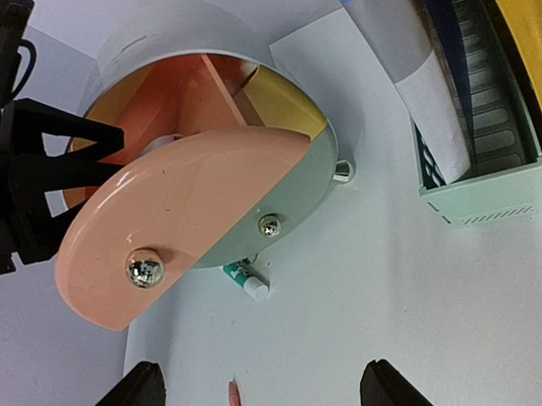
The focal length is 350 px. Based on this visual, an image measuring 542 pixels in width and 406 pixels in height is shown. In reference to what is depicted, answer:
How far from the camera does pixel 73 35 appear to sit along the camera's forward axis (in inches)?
22.02

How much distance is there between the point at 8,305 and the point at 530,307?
67.8 centimetres

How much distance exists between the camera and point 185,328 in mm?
468

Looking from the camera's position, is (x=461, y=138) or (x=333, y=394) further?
(x=333, y=394)

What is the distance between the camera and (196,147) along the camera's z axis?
0.494ft

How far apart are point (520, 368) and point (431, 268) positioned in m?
0.115

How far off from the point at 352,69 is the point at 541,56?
326 millimetres

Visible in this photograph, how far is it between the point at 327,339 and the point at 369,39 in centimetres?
28.5

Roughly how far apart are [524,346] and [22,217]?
0.339m

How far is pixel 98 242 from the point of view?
16.4 centimetres

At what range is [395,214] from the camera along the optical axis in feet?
1.024

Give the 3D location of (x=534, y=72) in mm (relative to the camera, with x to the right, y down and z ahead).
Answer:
(110, -55, 110)

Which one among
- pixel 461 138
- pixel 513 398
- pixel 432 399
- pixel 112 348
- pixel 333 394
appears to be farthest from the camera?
pixel 112 348

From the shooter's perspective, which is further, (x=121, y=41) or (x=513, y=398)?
(x=121, y=41)

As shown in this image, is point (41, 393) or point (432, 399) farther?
point (41, 393)

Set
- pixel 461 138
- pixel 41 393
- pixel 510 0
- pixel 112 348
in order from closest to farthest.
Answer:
pixel 510 0
pixel 461 138
pixel 41 393
pixel 112 348

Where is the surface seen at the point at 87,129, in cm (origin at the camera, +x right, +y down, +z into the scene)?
(-12.1, -4.9, 20.5)

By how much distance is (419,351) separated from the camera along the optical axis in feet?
0.834

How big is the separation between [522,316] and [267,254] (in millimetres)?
280

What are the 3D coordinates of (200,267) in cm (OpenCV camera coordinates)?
(-7.6, 7.0, 36.8)

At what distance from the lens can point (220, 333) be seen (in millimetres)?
418

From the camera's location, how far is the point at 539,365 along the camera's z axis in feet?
0.603

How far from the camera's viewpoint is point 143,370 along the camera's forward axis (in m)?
0.086
